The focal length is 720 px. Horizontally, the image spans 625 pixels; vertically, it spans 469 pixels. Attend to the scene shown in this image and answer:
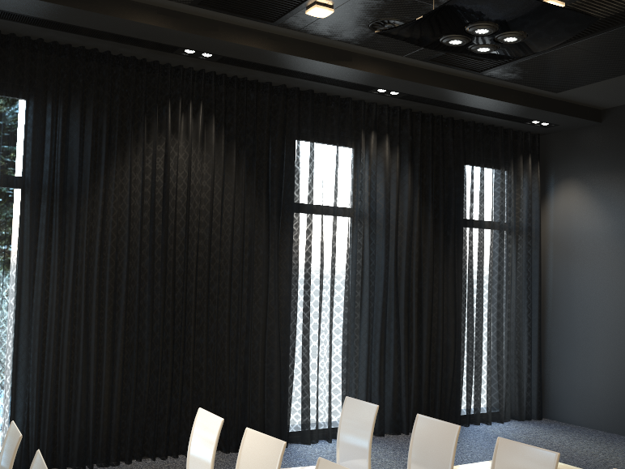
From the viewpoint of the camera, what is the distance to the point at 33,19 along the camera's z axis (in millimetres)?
5705

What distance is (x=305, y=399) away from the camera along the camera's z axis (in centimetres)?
687

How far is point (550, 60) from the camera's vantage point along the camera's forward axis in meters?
6.51

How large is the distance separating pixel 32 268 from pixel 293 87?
3010mm

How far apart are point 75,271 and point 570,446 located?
5007 millimetres

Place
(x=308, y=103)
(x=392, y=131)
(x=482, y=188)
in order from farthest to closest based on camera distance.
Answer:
1. (x=482, y=188)
2. (x=392, y=131)
3. (x=308, y=103)

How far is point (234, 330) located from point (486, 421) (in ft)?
10.8

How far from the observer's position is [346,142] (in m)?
7.29

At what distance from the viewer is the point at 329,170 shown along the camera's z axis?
23.8 feet

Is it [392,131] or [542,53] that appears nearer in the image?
[542,53]

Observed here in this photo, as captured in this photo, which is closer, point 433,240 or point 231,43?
point 231,43

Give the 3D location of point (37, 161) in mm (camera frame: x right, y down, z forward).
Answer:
(-2188, -580, 5847)

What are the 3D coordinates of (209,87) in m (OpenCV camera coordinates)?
(-0.94, -1.35, 6.63)

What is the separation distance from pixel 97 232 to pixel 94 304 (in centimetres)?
60

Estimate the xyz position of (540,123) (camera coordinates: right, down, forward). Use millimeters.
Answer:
(2692, -1311, 8379)

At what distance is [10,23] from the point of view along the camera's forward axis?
5.71 m

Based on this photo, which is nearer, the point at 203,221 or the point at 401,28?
the point at 401,28

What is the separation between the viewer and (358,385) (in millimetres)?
7168

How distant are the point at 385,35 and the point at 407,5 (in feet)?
1.58

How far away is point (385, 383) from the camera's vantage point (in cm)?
748

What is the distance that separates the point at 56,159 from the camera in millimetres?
5991

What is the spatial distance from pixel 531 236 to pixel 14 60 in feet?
19.1

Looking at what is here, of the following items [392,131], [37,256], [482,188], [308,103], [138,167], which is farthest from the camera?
[482,188]
